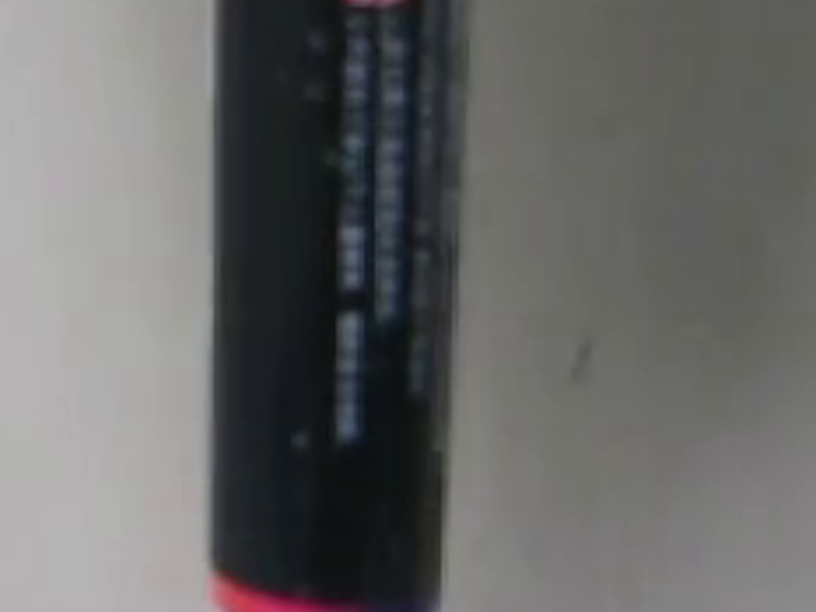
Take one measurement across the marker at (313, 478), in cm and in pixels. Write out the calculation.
Actual span ≈ 1.2 cm
Endpoints: (217, 478), (444, 479)
Apparent span = sqrt((444 - 217)^2 + (479 - 478)^2) = 227 px
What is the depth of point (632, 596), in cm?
14.9
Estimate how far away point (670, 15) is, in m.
0.128
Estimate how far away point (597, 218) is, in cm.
13.5
